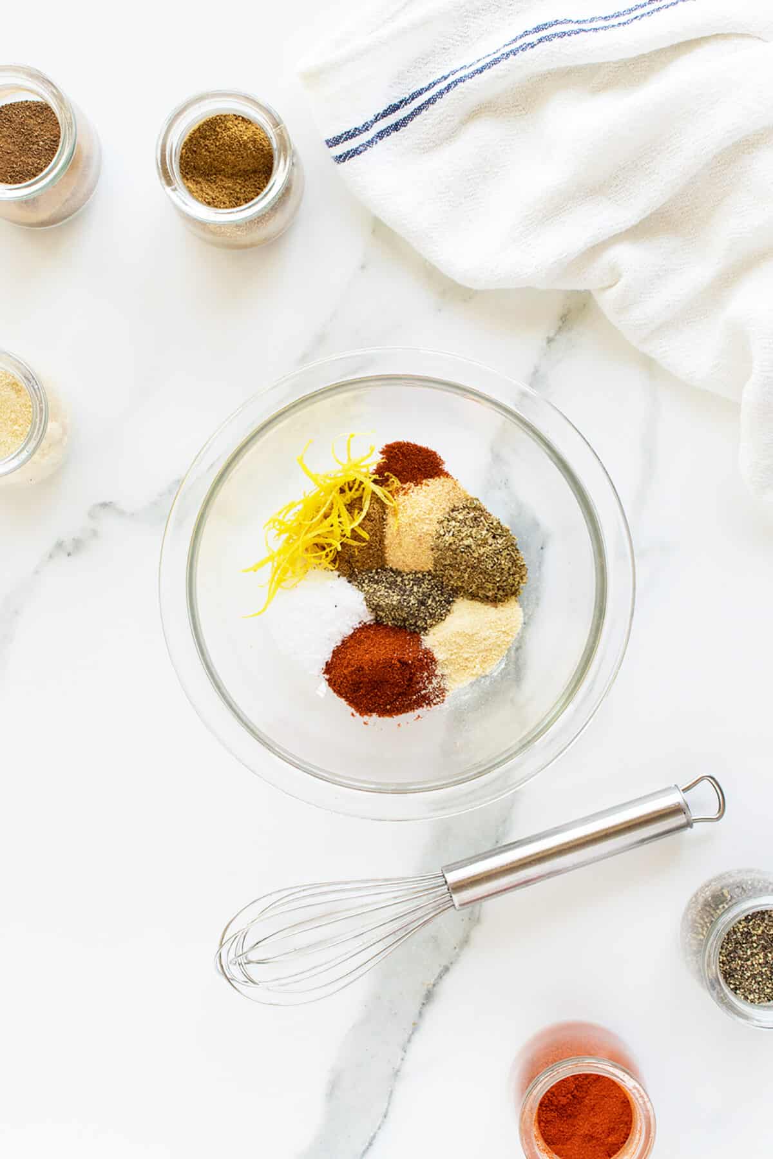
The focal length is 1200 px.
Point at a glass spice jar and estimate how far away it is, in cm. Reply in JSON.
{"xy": [249, 213], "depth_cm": 43.0}
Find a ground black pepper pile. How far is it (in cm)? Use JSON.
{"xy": [406, 598], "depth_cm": 43.8}
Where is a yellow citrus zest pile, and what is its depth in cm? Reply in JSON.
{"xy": [321, 518], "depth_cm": 43.7}
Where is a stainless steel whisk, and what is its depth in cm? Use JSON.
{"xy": [397, 908], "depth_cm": 47.3}
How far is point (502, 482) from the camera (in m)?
0.464
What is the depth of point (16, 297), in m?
0.467
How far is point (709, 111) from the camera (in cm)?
42.9
